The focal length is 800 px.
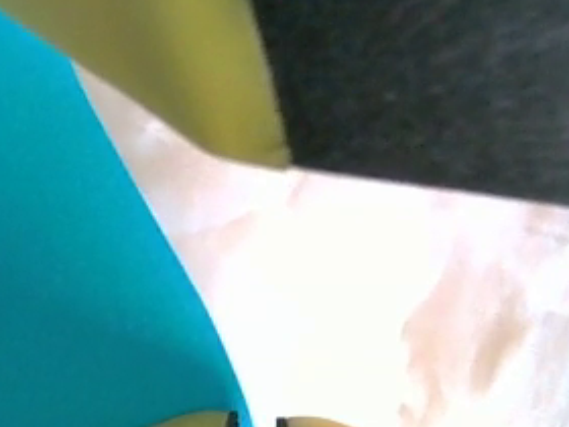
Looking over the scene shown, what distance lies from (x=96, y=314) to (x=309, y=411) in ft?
0.20

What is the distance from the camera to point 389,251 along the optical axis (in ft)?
0.46

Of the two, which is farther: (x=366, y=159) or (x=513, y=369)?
(x=513, y=369)

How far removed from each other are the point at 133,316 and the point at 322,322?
0.05 m

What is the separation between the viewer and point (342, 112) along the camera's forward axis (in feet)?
0.14

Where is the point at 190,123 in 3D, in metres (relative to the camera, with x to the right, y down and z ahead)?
(-0.005, -0.005, 0.045)

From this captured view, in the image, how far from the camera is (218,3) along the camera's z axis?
0.04m

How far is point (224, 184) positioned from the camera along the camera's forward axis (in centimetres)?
10.3

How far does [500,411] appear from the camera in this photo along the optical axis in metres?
0.21

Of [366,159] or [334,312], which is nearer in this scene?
[366,159]

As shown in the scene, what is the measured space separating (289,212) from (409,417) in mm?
68

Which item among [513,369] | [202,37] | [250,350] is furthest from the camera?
[513,369]

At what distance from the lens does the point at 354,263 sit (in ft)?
0.44

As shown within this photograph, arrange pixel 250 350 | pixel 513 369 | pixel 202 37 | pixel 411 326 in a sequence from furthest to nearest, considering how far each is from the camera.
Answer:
1. pixel 513 369
2. pixel 411 326
3. pixel 250 350
4. pixel 202 37

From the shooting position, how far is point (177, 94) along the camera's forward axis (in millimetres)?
44

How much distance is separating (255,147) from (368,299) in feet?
0.32

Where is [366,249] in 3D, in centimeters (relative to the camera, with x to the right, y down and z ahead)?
(1.4, 0.6, 13.5)

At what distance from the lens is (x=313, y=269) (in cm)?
12.4

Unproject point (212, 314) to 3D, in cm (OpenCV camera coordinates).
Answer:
(-1.0, 1.3, 10.7)

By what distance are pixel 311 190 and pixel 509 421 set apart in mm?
126

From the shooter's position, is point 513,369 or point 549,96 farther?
point 513,369

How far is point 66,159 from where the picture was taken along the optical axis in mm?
75
